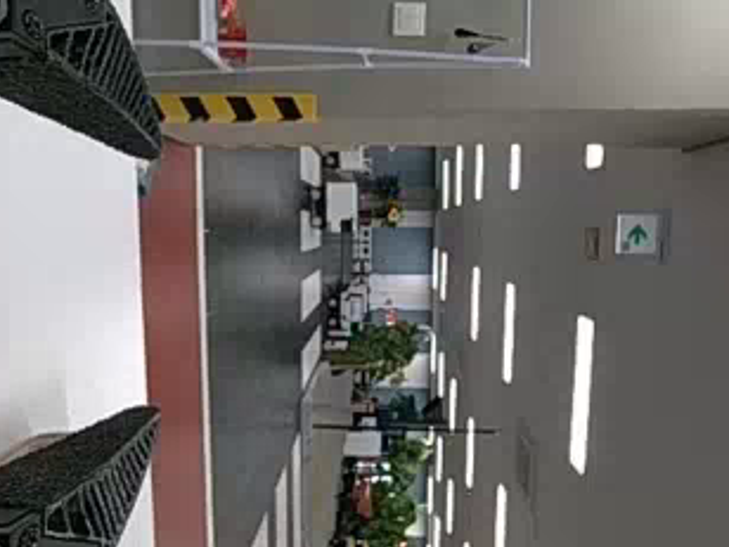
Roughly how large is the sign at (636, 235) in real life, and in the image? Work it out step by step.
True size ≈ 25.6 cm
Opposite edges: (616, 235), (661, 235)
Size in the image = 661 - 616 = 45 px
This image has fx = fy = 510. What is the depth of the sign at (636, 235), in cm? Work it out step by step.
Depth = focal length · true size / size in the image = 510 · 25.6 / 45 = 290.1 cm
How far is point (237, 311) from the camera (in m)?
3.905
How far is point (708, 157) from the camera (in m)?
2.544
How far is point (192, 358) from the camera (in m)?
3.009
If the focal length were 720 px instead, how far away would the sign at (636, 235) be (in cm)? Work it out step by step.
Depth = focal length · true size / size in the image = 720 · 25.6 / 45 = 409.6 cm
